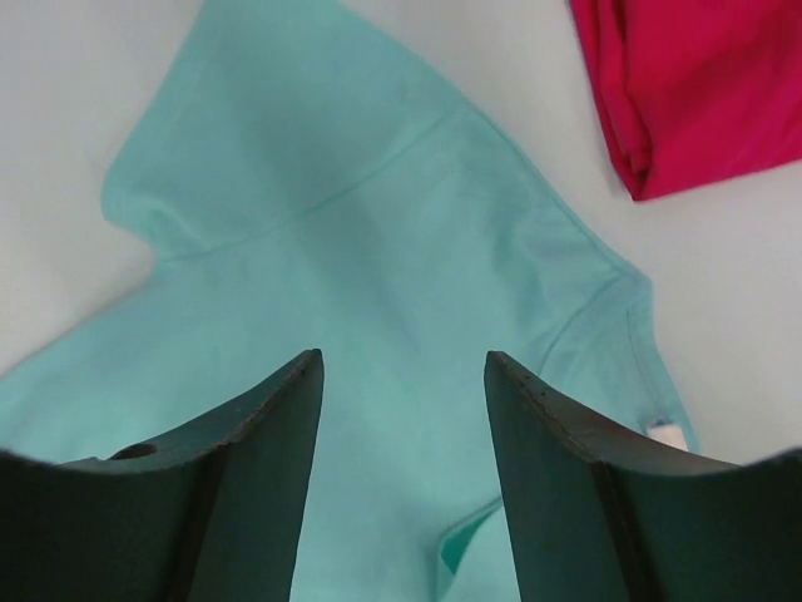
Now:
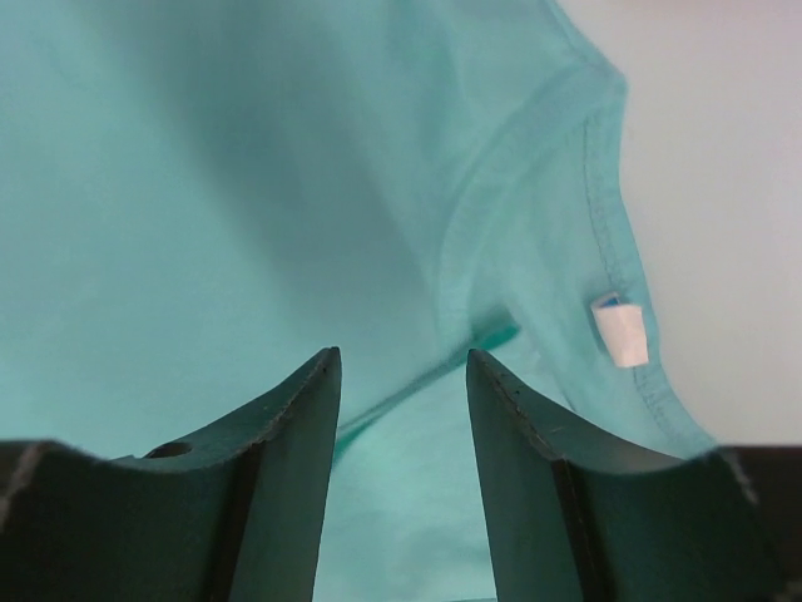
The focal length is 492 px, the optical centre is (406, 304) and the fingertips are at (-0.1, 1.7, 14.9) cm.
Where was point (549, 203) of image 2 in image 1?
[607, 359]
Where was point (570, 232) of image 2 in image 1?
[624, 376]
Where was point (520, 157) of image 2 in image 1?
[585, 332]
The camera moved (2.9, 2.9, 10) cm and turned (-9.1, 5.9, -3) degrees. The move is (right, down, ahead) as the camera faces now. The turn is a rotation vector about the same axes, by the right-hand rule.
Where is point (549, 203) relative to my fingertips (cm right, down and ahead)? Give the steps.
Match in image 1: (607, 359)
Lens distortion: small
Corrected for the turn = (607, 359) rotated by (9.1, -5.9, 3) degrees = (548, 289)
Disparity in y = 289 - 203 = 86 px
Pixels from centre = 289 - 304 = -15 px
Depth = (focal length * move down - pixels from centre * move ahead) / disparity = (492 * 2.9 - (-15) * 10) / 86 = (1426.8 - (-150)) / 86 = 1576.8 / 86 = 18.3 cm
Right of the camera = (x - centre x) * depth / focal length = (549 - 406) * 18.3 / 492 = 5.3 cm
Down from the camera = (y - centre y) * depth / focal length = (203 - 304) * 18.3 / 492 = -3.8 cm
Offset = (right, down, depth) - fingertips = (5.3, -3.8, 18.3) - (-0.1, 1.7, 14.9) = (5.4, -5.5, 3.4) cm
Between the fingers? no
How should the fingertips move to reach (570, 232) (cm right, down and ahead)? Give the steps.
Match in image 1: (624, 376)
Lens distortion: small
Corrected for the turn = (624, 376) rotated by (9.1, -5.9, 3) degrees = (562, 306)
Disparity in y = 306 - 232 = 74 px
Pixels from centre = 306 - 304 = 2 px
Depth = (focal length * move down - pixels from centre * move ahead) / disparity = (492 * 2.9 - 2 * 10) / 74 = (1426.8 - 20) / 74 = 1406.8 / 74 = 19.0 cm
Right of the camera = (x - centre x) * depth / focal length = (570 - 406) * 19.0 / 492 = 6.3 cm
Down from the camera = (y - centre y) * depth / focal length = (232 - 304) * 19.0 / 492 = -2.8 cm
Offset = (right, down, depth) - fingertips = (6.3, -2.8, 19.0) - (-0.1, 1.7, 14.9) = (6.4, -4.5, 4.1) cm
Between the fingers? no
